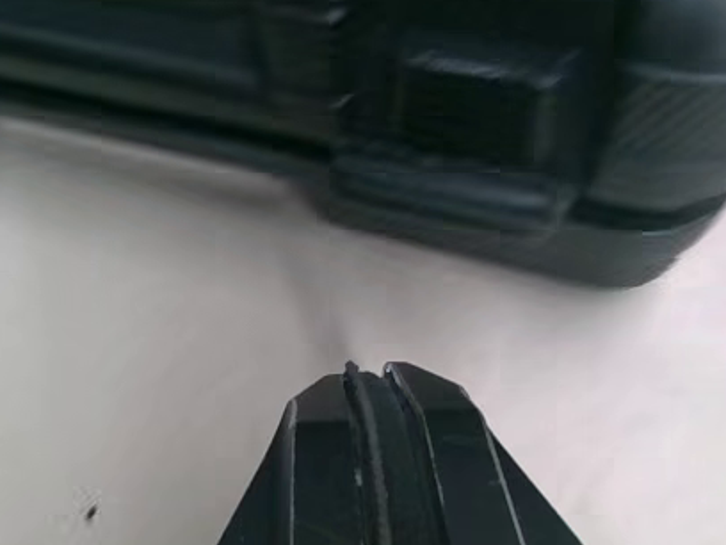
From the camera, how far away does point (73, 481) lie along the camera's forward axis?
13.2cm

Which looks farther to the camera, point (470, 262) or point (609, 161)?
point (470, 262)

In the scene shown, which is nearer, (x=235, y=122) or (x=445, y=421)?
(x=445, y=421)

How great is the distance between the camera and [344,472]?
66 mm

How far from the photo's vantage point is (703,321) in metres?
0.129

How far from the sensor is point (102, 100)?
0.133m

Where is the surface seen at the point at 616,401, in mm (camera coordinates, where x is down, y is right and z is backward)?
(23, 45, -124)

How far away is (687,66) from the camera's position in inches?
3.36

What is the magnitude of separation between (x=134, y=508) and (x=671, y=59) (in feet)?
0.379

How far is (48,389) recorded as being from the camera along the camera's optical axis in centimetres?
14.1

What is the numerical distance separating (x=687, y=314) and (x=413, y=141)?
2.58 inches

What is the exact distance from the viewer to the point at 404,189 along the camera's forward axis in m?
0.105

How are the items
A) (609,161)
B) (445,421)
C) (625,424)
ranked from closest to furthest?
1. (445,421)
2. (609,161)
3. (625,424)

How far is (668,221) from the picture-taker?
0.108 m

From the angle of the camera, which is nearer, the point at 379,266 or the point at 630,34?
the point at 630,34

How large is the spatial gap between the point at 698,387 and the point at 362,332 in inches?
2.41

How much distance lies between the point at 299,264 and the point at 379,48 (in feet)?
0.190

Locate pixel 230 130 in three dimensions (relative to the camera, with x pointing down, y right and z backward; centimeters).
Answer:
(-2.5, -2.4, -12.7)

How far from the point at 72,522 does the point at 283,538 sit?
0.089m

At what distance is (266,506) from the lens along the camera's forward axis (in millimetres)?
65

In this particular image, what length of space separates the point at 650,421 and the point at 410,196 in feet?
0.196

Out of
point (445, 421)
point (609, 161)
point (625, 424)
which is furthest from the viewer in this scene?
point (625, 424)

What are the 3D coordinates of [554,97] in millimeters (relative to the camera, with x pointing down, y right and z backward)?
(-21, 23, -88)
